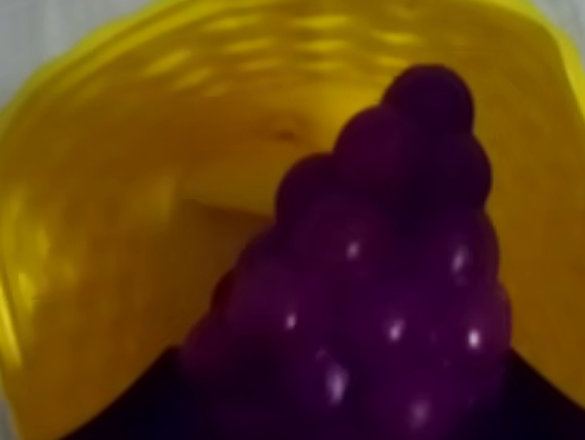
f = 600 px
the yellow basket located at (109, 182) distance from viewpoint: 22.5cm
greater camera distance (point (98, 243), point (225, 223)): point (225, 223)
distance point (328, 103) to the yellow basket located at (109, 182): 9.1cm
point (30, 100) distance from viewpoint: 17.3cm
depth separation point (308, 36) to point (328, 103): 4.4cm
